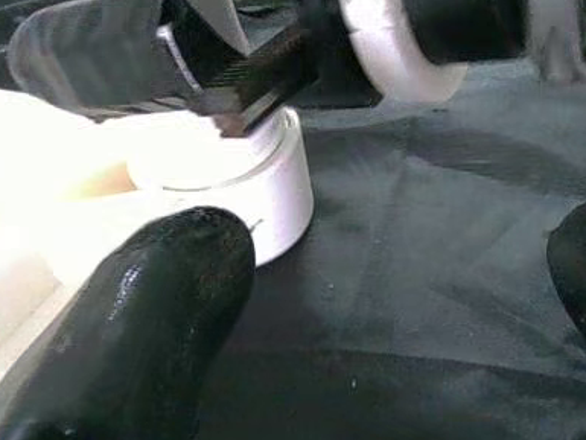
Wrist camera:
I want to know how far the point at x=574, y=114 is from the camera. I need it in millimetres.
Answer: Approximately 174 mm
Checking: how far is the point at x=562, y=2 from my camera right now (millimetres)?
Answer: Approximately 87 mm
Could you check if the point at x=472, y=399 is closer to the camera than 80 mm?
Answer: No
Work out whether the point at x=382, y=279 or the point at x=484, y=0 is the more distant one.
Answer: The point at x=382, y=279
Tell me the distance from the viewpoint to the point at x=472, y=264. I need it in millimetres.
Answer: Approximately 141 mm
